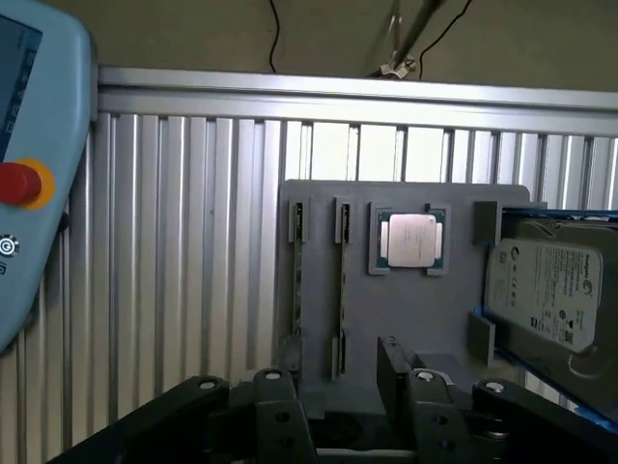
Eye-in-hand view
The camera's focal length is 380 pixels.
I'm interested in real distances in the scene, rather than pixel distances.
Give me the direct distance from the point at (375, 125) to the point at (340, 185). 5.8 cm
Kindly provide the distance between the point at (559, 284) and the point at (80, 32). 35.6 cm
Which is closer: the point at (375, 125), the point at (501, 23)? the point at (375, 125)
